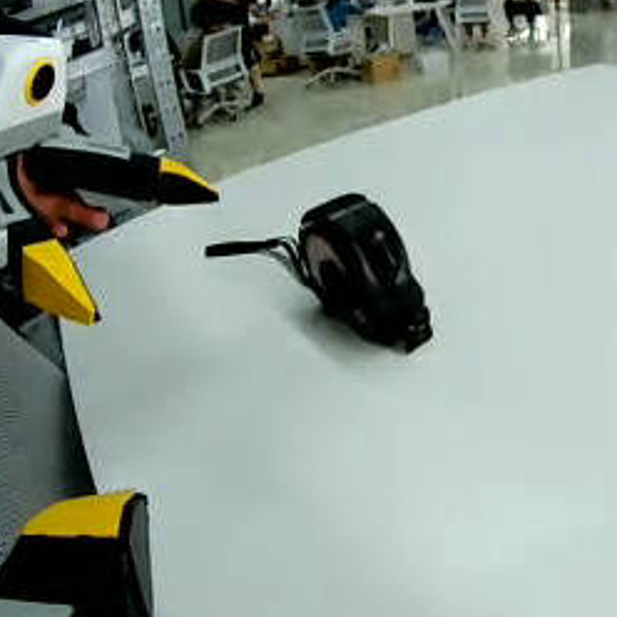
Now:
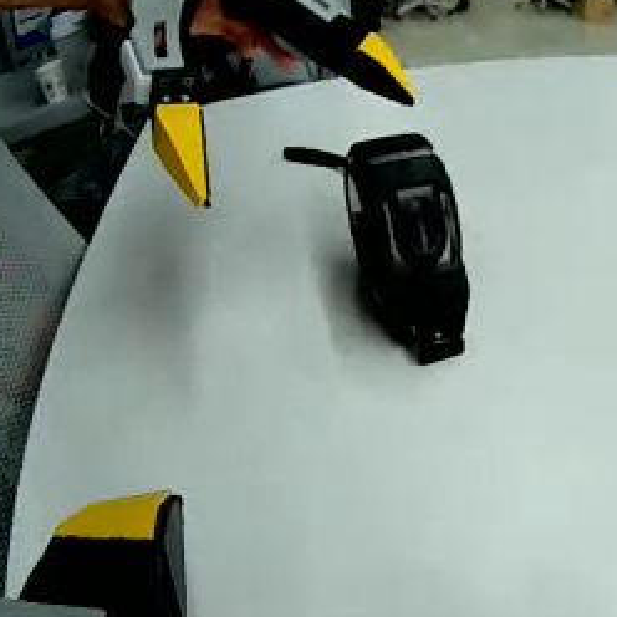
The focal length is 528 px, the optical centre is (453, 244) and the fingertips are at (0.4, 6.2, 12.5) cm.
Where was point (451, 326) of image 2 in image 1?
[421, 318]
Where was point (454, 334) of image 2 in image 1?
[424, 323]
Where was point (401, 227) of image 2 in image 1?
[373, 257]
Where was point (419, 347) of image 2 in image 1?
[403, 341]
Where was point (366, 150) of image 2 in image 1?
[323, 211]
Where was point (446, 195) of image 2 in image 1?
[391, 227]
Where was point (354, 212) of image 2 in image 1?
[319, 265]
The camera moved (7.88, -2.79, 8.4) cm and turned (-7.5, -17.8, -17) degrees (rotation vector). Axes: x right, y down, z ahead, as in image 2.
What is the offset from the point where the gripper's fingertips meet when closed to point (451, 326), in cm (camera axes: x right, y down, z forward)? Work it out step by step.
Match in image 1: (421, 318)
Lens distortion: small
Corrected for the turn = (421, 318) rotated by (7.5, 17.8, 17) degrees = (575, 262)
Disparity in x = 575 - 451 = 124 px
Pixels from centre = 575 - 453 = 122 px
Depth = (focal length * move right - pixels from centre * move ahead) / disparity = (528 * 7.88 - 122 * 8.4) / 124 = (4160.64 - 1024.8) / 124 = 3135.84 / 124 = 25.3 cm
Right of the camera = (x - centre x) * depth / focal length = (451 - 453) * 25.3 / 528 = -0.1 cm
Down from the camera = (y - centre y) * depth / focal length = (326 - 244) * 25.3 / 528 = 3.9 cm
Offset = (right, down, depth) - fingertips = (-0.1, 3.9, 25.3) - (0.4, 6.2, 12.5) = (-0.5, -2.3, 12.8) cm
Between the fingers? no
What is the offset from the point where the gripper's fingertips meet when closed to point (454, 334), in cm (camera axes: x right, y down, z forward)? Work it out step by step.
Match in image 1: (424, 323)
Lens distortion: small
Corrected for the turn = (424, 323) rotated by (7.5, 17.8, 17) degrees = (576, 267)
Disparity in x = 576 - 454 = 122 px
Pixels from centre = 576 - 453 = 123 px
Depth = (focal length * move right - pixels from centre * move ahead) / disparity = (528 * 7.88 - 123 * 8.4) / 122 = (4160.64 - 1033.2) / 122 = 3127.44 / 122 = 25.6 cm
Right of the camera = (x - centre x) * depth / focal length = (454 - 453) * 25.6 / 528 = 0.0 cm
Down from the camera = (y - centre y) * depth / focal length = (334 - 244) * 25.6 / 528 = 4.4 cm
Offset = (right, down, depth) - fingertips = (0.0, 4.4, 25.6) - (0.4, 6.2, 12.5) = (-0.4, -1.8, 13.1) cm
Between the fingers? no
